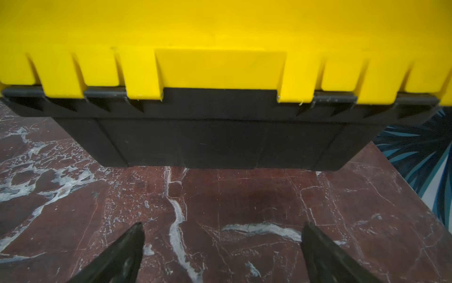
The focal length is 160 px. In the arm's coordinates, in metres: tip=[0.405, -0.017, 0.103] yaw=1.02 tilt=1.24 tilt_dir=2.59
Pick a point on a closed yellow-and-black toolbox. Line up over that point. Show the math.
Closed yellow-and-black toolbox: pixel (219, 137)
Spot straight below the gripper: (221, 260)
Offset right in the image ≈ -0.003 m
Offset up in the image ≈ 0.089 m
Image right, in the arm's axes = (cos(yaw), sin(yaw)) = (cos(1.02), sin(1.02)) = (0.523, 0.852)
Image up, in the arm's axes = (-sin(yaw), cos(yaw)) = (-0.852, 0.523)
Move = offset right · image right + offset up · image up = -0.003 · (0.523, 0.852) + 0.089 · (-0.852, 0.523) = (-0.077, 0.044) m
Target = tip + move = (0.405, -0.017) + (-0.077, 0.044) = (0.328, 0.027) m
Length of the move = √((-0.077)² + 0.044²) = 0.089 m
Already lined up (within 0.02 m)? 0.089 ≥ 0.02, so no
